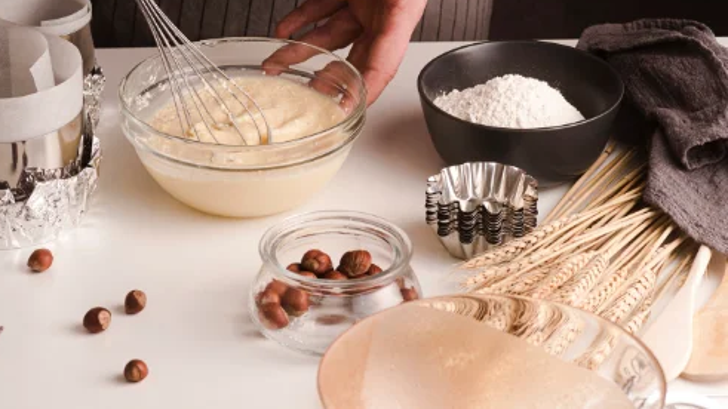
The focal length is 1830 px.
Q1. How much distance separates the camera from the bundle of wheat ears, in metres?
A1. 1.19

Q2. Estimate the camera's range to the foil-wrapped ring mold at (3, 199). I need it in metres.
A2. 1.20

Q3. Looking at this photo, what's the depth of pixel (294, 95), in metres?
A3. 1.32

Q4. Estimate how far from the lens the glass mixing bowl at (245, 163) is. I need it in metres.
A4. 1.22

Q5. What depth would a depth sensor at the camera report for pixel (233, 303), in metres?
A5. 1.17

